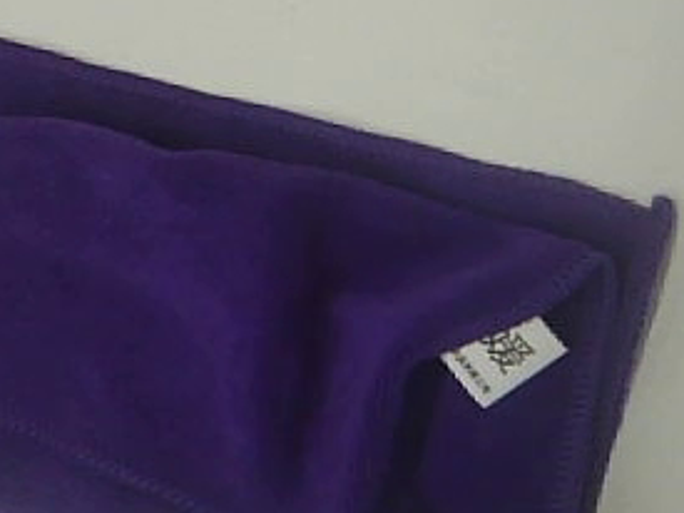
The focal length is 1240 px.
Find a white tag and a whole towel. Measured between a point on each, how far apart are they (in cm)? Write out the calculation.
White tag: pixel (518, 359), depth ≈ 29.2 cm
Whole towel: pixel (31, 280), depth ≈ 32.0 cm
Offset across the image ≈ 12.1 cm
Depth offset = 32.0 − 29.2 = 2.8 cm
Total distance = √(offset across the image² + depth offset²) = √(12.1² + 2.8²) = 12.4 cm
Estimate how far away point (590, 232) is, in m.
0.294
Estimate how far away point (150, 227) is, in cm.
30.8
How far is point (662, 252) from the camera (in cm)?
29.1
